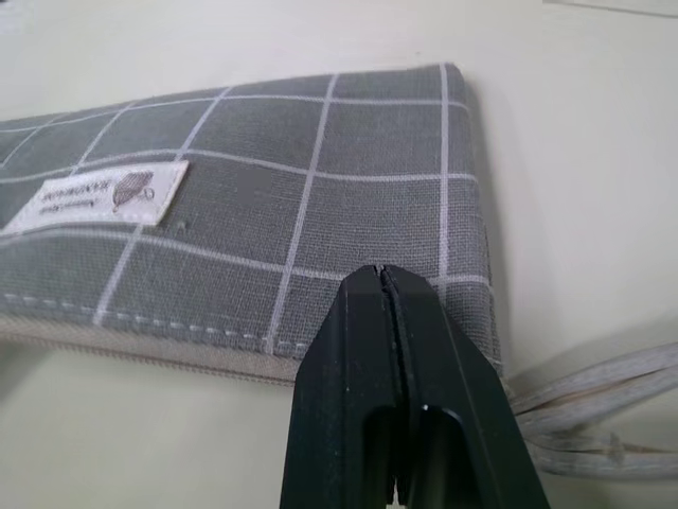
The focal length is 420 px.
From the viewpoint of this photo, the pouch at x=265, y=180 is 12.1 cm away.
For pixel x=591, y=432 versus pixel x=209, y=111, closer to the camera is pixel x=591, y=432.
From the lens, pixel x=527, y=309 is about 9.9 cm away.
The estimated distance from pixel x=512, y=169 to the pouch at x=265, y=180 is 7.5 cm.
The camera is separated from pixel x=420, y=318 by 7.2 cm.
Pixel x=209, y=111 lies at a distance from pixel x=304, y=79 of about 3.8 cm.
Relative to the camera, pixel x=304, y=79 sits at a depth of 15.6 cm.
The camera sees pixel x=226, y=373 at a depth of 10.0 cm.
